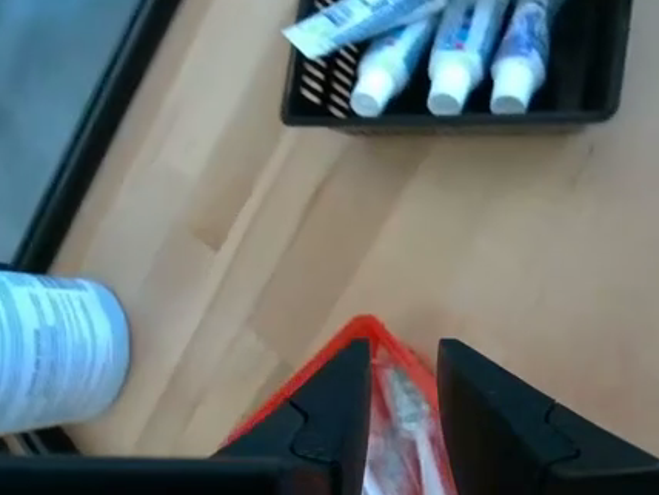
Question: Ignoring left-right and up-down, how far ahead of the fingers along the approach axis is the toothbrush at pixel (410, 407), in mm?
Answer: 87

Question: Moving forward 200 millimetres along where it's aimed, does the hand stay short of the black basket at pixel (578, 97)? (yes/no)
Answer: No

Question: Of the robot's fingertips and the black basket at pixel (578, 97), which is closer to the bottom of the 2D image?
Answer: The robot's fingertips

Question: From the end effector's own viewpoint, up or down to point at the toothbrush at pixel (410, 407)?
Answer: down

